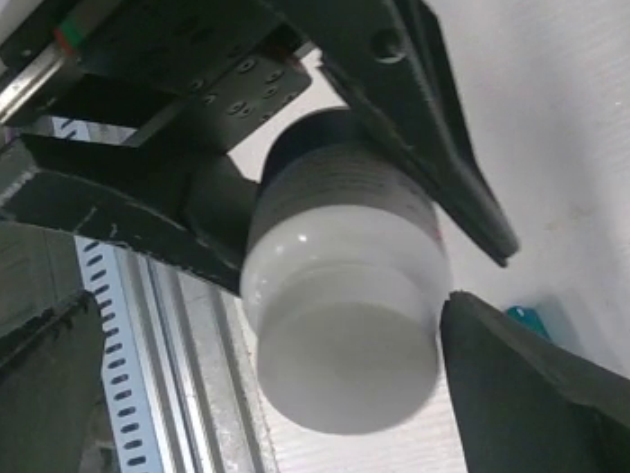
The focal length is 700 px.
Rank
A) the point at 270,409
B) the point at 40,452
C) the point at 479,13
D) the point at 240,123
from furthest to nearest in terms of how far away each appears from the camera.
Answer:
1. the point at 270,409
2. the point at 479,13
3. the point at 240,123
4. the point at 40,452

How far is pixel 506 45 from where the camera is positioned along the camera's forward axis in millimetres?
352

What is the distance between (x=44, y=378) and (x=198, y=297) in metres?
0.341

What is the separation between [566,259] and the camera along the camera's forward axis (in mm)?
332

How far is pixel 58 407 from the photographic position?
11.6 cm

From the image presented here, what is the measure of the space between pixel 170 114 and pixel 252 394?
26.3cm

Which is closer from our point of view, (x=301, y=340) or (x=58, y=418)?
(x=58, y=418)

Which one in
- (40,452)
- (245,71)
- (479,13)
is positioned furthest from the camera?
(479,13)

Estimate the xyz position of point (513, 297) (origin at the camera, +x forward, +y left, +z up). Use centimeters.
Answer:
(34.3, -9.5, -2.9)

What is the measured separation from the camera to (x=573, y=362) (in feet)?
0.341

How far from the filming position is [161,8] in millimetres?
142

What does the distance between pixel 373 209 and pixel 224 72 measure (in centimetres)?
5.9

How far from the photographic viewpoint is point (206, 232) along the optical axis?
186mm

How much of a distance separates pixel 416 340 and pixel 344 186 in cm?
4.1

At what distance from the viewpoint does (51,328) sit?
11.5 centimetres

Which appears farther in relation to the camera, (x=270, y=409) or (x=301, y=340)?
(x=270, y=409)

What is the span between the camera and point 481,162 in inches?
13.96

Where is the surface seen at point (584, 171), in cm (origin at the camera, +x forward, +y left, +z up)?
(33.0, -12.4, 3.0)

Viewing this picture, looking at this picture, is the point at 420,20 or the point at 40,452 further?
the point at 420,20

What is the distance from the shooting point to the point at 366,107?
0.165m

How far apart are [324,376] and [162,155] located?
0.082 metres

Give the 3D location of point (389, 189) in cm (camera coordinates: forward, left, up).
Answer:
(16.6, -1.7, 1.1)

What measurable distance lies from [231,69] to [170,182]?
34 mm
